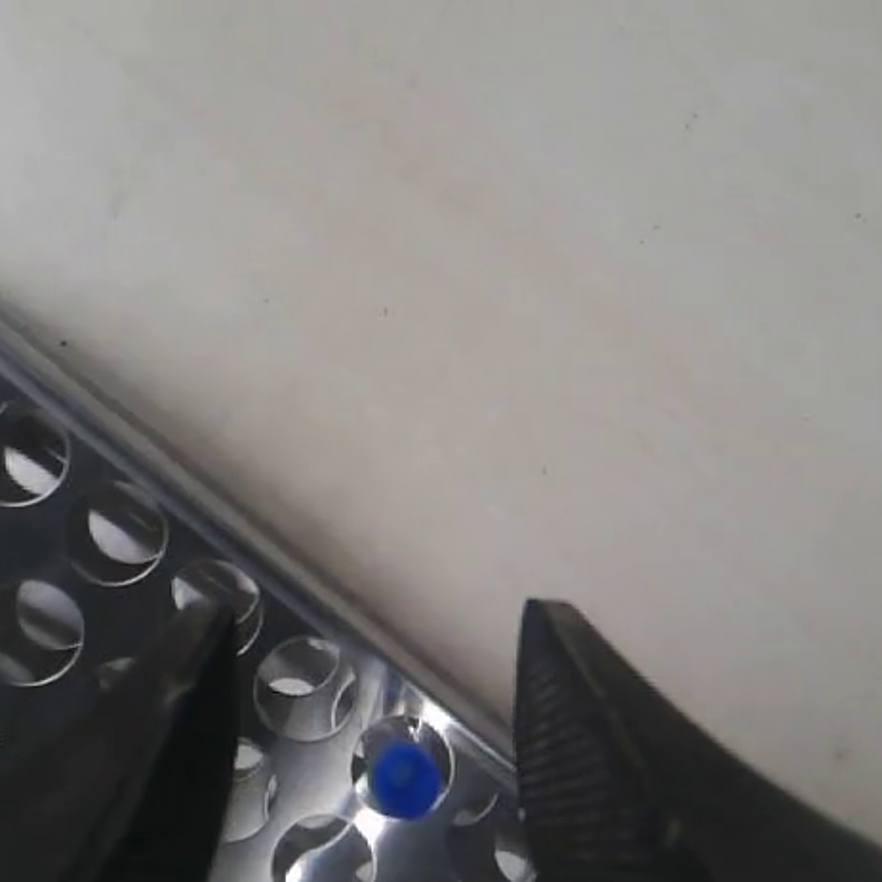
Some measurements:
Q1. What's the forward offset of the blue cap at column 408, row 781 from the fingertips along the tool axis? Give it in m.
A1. 0.030 meters more.

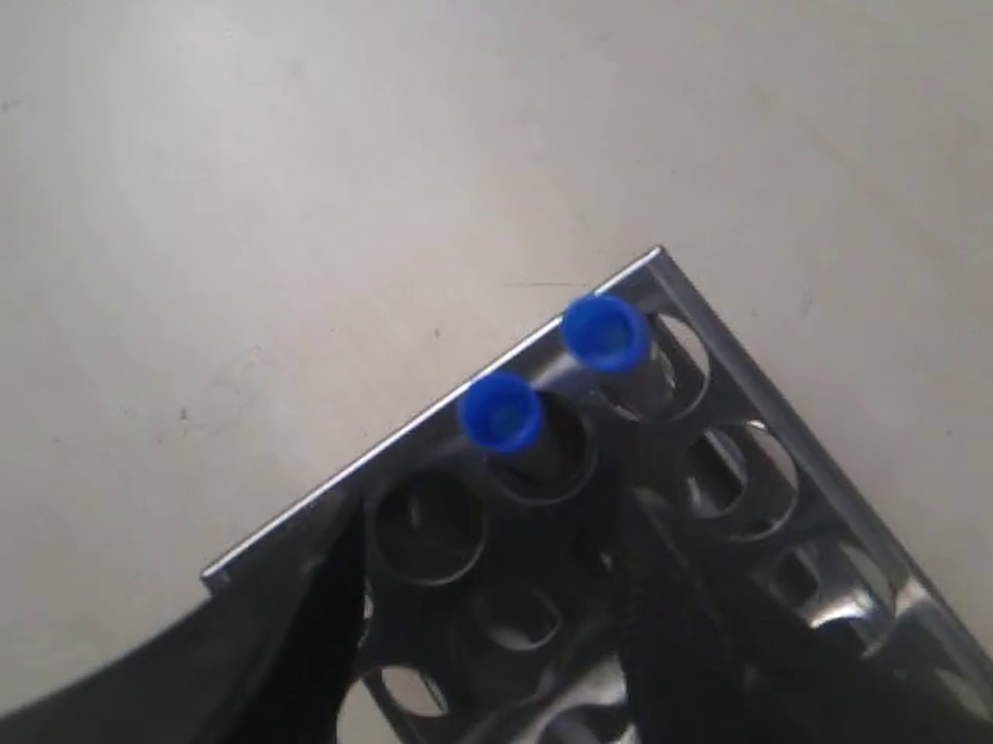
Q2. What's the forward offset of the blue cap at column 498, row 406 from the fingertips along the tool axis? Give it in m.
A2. 0.006 meters more.

